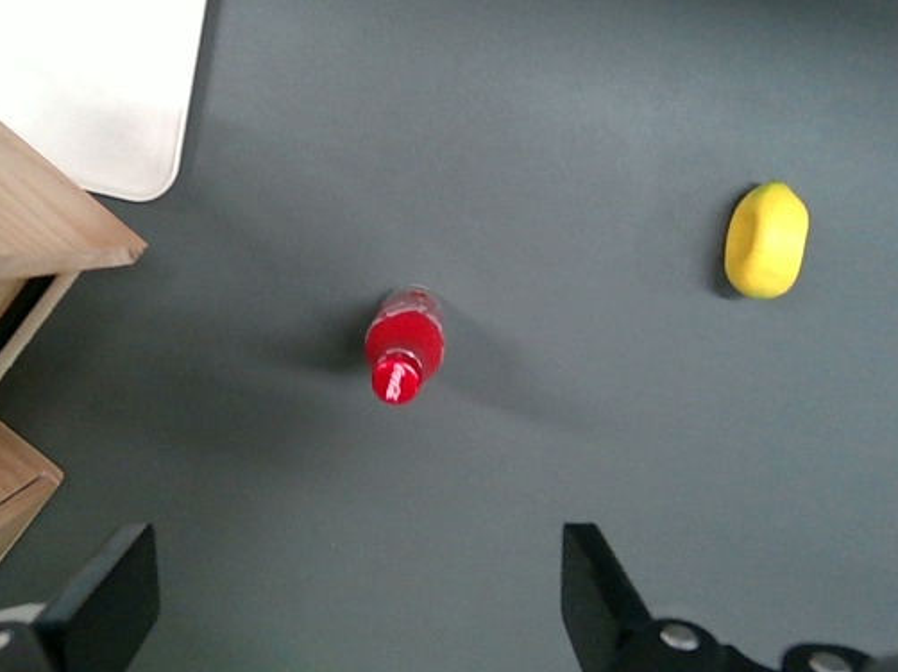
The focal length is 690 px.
Measured from the camera, the red bottle is 42.5 cm away.
Judging from the image, the lemon is about 8.8 cm long.
The lemon is at a depth of 49.9 cm.
